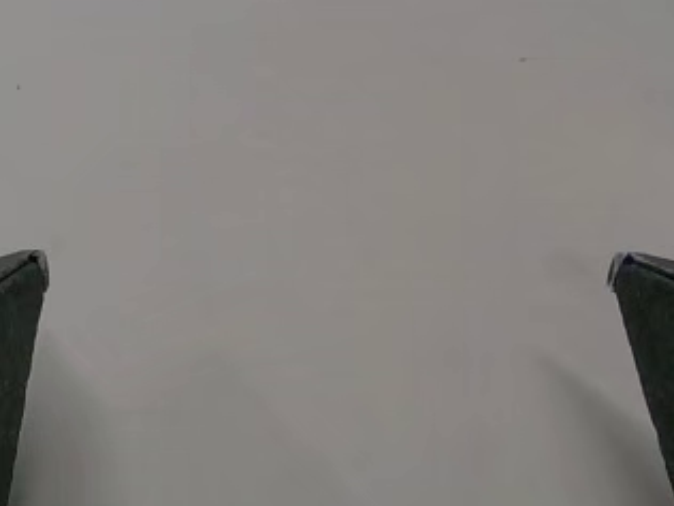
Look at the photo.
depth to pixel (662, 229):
0.16m.
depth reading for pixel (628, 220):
0.16m.
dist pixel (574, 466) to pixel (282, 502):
0.04m.
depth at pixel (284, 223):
0.15m.
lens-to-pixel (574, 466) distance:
0.11m.
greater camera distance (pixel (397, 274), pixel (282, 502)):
Pixel (397, 274).
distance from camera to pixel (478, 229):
0.15m.
